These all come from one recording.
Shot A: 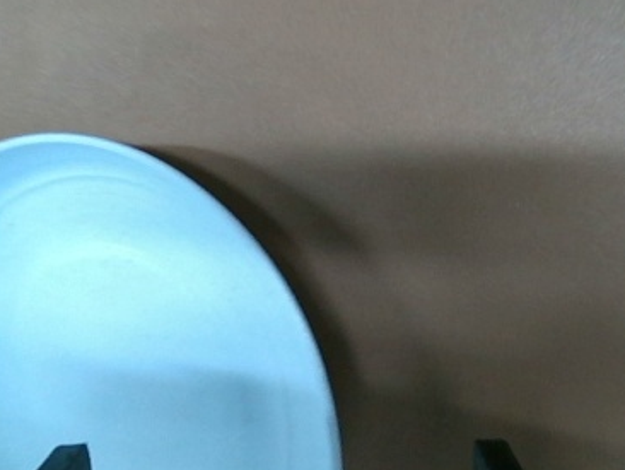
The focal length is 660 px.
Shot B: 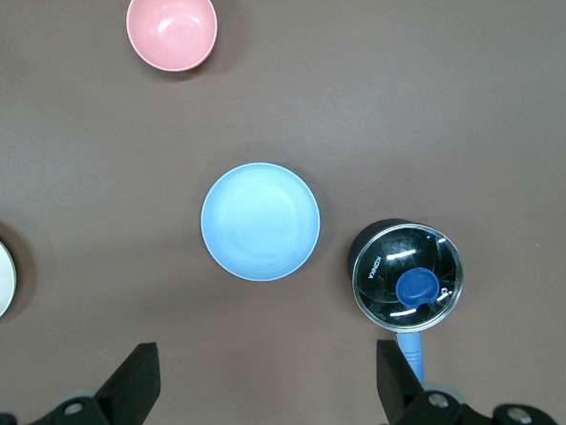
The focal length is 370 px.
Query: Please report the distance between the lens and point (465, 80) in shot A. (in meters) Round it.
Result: 0.19 meters
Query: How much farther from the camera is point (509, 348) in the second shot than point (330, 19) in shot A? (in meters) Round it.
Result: 0.46 meters
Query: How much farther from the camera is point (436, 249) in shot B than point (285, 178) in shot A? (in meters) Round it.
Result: 0.35 meters
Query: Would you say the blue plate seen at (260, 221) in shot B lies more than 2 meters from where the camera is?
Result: no
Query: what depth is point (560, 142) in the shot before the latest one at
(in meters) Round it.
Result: 0.18 meters
